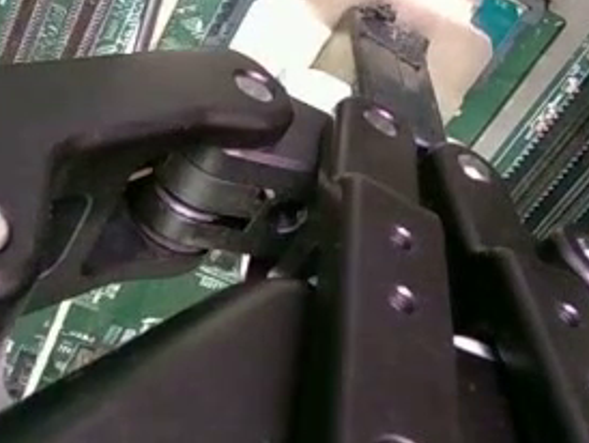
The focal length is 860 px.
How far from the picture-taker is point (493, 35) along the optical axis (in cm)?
15.1

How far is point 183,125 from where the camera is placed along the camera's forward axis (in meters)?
0.102

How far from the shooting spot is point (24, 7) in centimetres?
15.1

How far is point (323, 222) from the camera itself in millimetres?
99

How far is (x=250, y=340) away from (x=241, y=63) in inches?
2.08

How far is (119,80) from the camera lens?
102 mm

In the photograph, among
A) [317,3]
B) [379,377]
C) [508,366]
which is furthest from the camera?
[317,3]

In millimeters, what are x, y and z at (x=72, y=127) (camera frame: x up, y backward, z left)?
(10, -89, 23)

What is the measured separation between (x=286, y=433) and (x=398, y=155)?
55 mm

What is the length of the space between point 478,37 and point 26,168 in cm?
9.4

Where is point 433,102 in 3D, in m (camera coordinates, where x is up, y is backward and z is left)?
(0.020, -0.143, -0.023)

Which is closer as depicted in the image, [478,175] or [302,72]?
[478,175]

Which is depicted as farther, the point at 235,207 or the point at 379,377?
the point at 235,207

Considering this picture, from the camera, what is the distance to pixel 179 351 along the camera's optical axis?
0.244 ft

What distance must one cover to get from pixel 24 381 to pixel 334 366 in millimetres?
166

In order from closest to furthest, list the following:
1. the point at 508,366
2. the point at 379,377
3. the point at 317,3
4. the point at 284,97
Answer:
the point at 379,377, the point at 508,366, the point at 284,97, the point at 317,3

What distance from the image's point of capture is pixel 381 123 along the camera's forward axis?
0.126 m

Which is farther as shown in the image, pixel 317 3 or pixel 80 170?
pixel 317 3

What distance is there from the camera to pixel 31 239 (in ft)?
0.245

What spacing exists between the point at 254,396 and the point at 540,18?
0.105 meters

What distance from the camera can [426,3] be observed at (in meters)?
0.146

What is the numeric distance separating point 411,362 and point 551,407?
0.059 feet

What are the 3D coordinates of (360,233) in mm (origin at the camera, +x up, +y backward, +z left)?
(-1, -91, -7)
